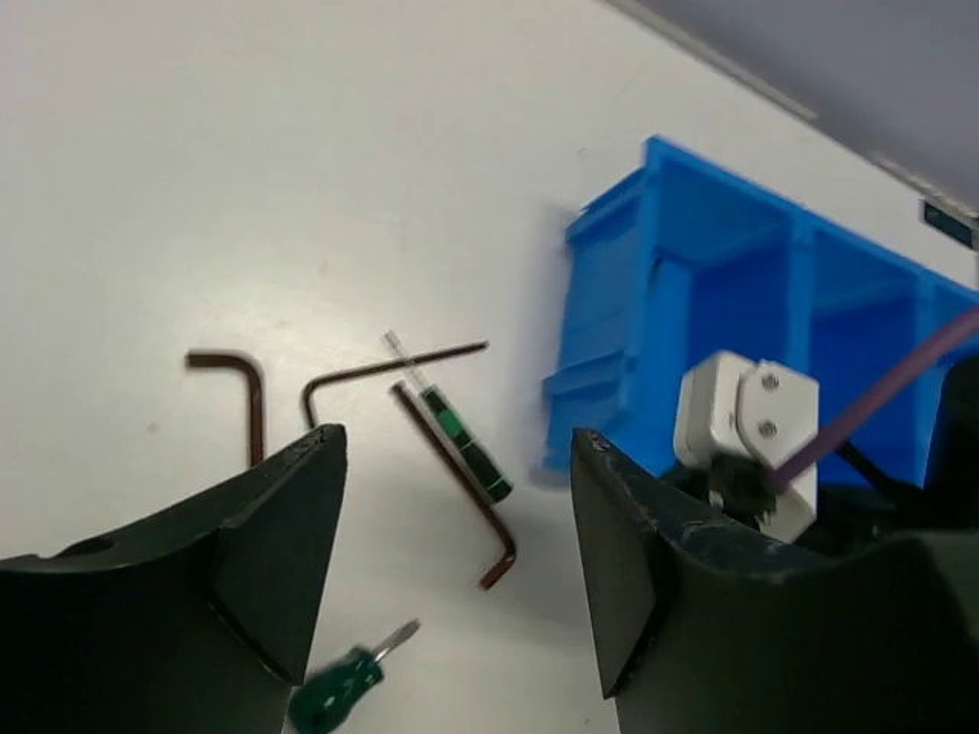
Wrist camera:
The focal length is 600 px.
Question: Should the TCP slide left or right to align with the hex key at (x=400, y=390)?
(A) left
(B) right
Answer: (A)

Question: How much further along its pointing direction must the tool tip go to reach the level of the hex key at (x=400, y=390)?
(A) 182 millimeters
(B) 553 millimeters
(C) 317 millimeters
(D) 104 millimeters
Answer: (A)

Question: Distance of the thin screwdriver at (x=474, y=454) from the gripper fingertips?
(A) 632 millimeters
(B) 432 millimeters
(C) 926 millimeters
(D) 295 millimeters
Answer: (D)

